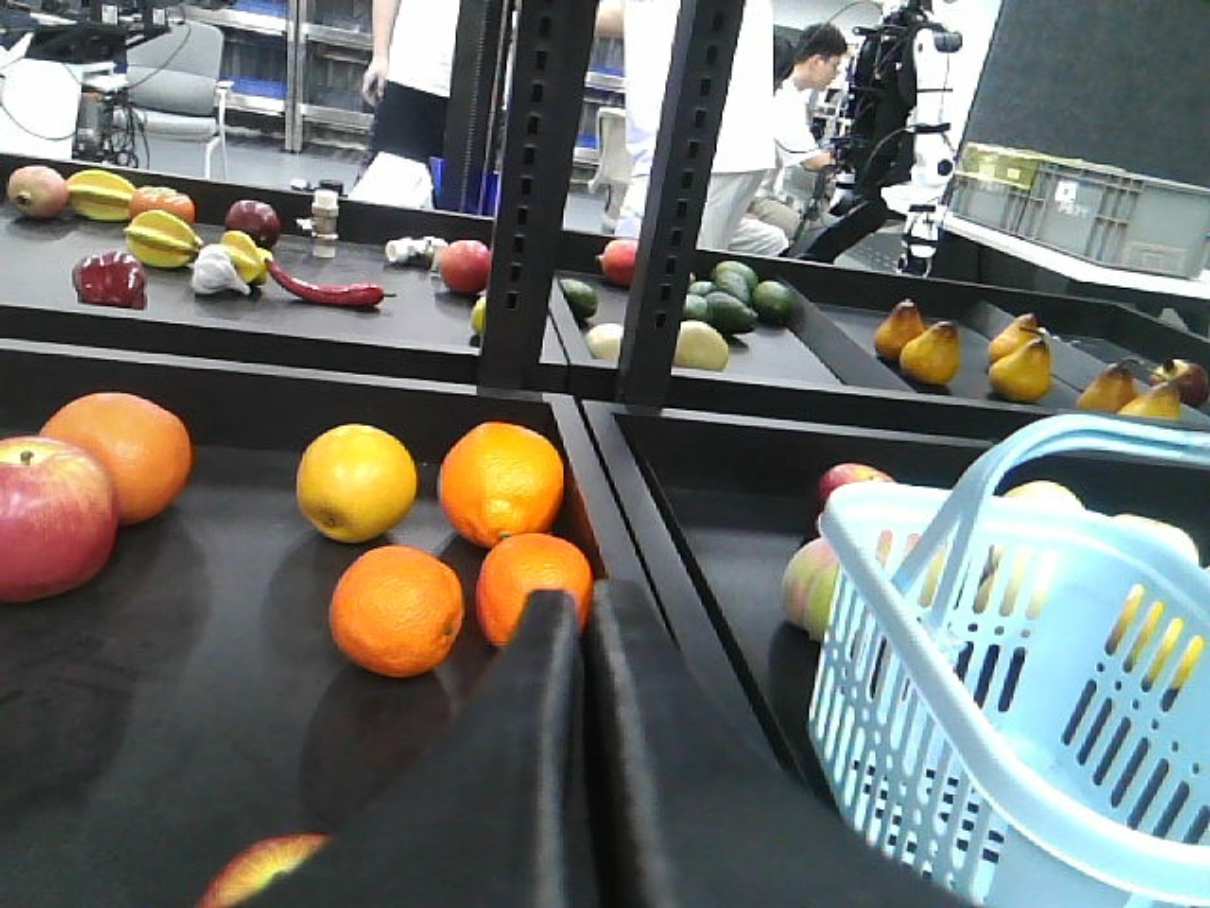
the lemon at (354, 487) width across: 8.2 cm.
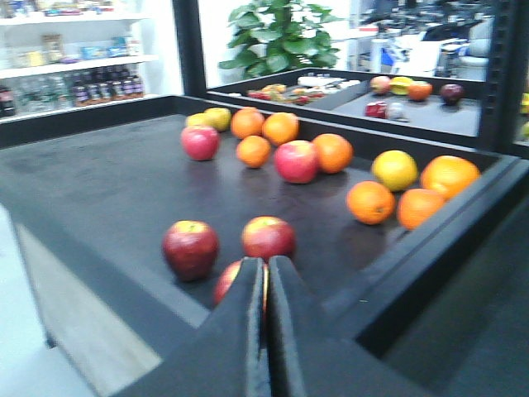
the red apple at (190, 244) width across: 7.6 cm.
